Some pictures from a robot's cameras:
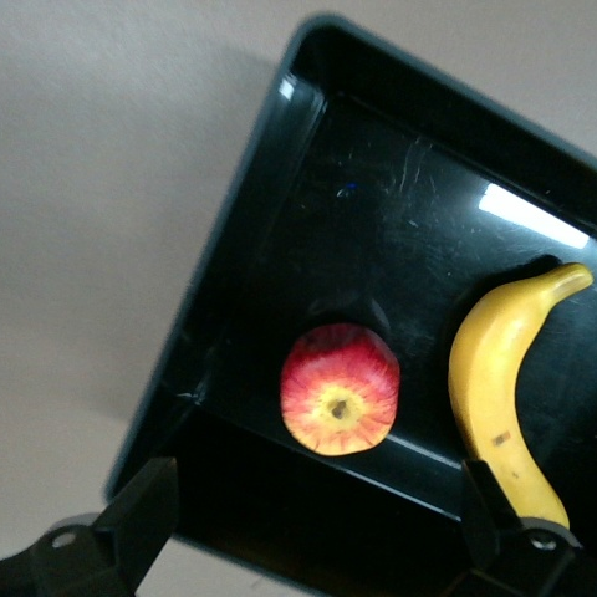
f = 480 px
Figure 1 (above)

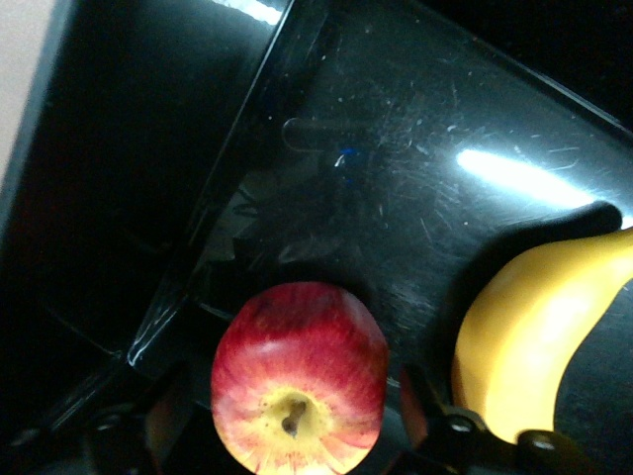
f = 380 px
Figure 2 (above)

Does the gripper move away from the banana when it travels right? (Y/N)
N.
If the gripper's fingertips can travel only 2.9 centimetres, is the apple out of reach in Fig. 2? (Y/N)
Y.
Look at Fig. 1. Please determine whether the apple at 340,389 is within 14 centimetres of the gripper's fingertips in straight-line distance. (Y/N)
Y.
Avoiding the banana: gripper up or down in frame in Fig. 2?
Down.
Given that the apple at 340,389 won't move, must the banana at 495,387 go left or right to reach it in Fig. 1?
Left.
